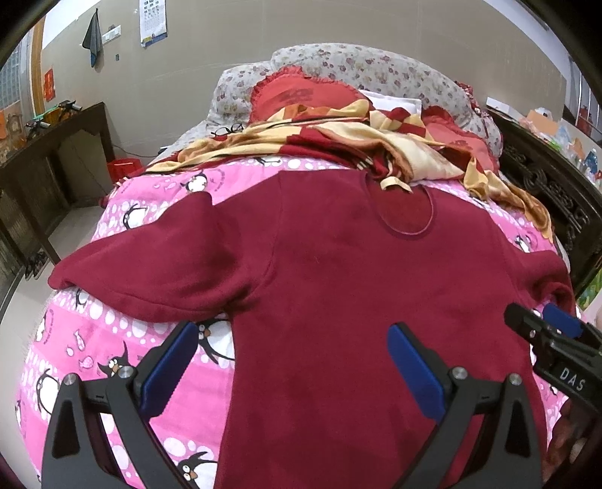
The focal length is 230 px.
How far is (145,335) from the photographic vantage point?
7.10 inches

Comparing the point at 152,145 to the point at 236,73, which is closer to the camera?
the point at 236,73

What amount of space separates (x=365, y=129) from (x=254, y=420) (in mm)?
417

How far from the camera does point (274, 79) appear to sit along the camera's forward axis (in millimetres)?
646

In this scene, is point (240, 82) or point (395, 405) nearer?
point (395, 405)

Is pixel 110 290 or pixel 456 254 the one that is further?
pixel 456 254

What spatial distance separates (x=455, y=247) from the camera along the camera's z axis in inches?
8.90

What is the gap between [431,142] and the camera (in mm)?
364

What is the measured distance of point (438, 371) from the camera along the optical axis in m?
0.064

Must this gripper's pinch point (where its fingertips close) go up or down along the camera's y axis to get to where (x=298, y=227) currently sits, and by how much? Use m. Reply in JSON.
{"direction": "up", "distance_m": 0.067}

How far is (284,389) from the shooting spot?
16.3 centimetres

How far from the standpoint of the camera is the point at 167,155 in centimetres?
58.9

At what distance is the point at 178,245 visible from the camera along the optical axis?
0.683 ft

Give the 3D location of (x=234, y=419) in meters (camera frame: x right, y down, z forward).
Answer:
(-0.043, 0.125, 0.143)

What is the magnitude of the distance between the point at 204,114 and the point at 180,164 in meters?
0.982

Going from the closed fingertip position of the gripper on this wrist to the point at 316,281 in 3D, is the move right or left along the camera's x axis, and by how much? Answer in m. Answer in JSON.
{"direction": "right", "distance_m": 0.024}

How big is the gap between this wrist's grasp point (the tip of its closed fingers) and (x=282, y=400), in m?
0.083

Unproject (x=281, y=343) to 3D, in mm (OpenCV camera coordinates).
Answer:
(-8, 74, 190)

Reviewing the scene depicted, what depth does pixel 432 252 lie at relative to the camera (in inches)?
8.92

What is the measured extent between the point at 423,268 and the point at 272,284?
0.159 metres

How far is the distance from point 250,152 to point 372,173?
0.616 ft

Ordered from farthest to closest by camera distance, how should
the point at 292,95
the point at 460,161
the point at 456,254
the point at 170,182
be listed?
1. the point at 292,95
2. the point at 460,161
3. the point at 170,182
4. the point at 456,254

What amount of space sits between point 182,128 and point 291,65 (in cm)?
78.5

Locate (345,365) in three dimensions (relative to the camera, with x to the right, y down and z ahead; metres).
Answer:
(0.047, 0.092, 0.178)

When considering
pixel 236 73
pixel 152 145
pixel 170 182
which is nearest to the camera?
pixel 170 182

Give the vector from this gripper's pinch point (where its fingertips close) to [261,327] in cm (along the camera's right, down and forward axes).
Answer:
(-2.5, 2.7, 6.5)

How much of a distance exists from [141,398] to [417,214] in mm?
308
